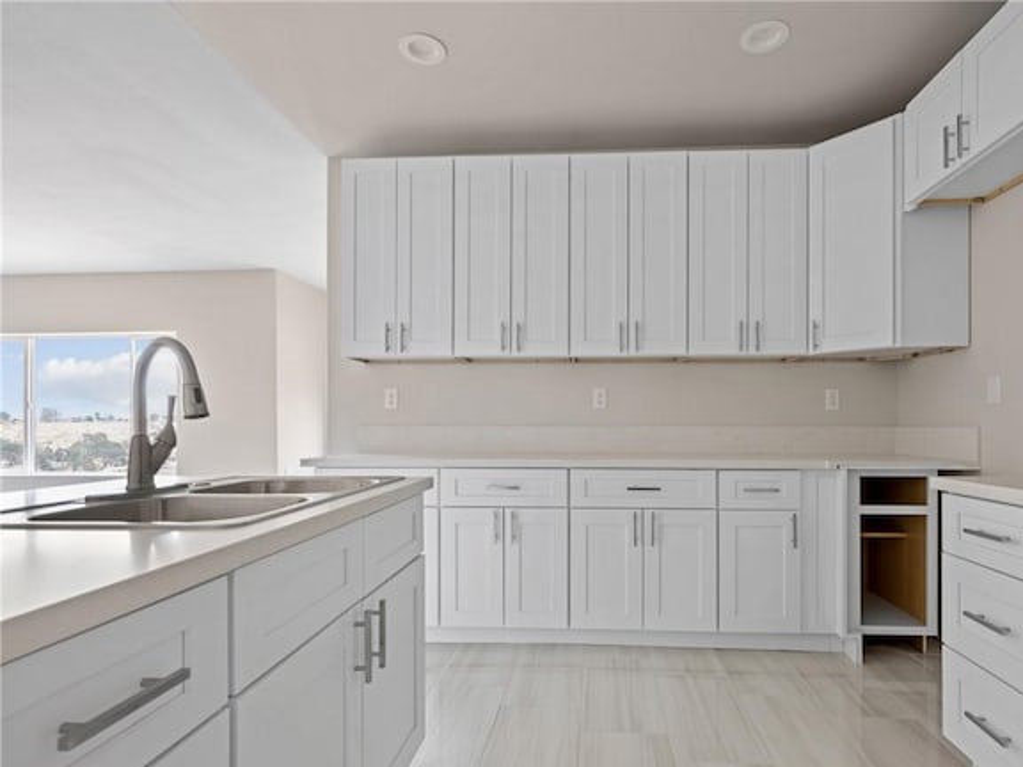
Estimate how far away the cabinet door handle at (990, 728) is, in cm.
174.2
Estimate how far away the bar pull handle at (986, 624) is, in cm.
174.6
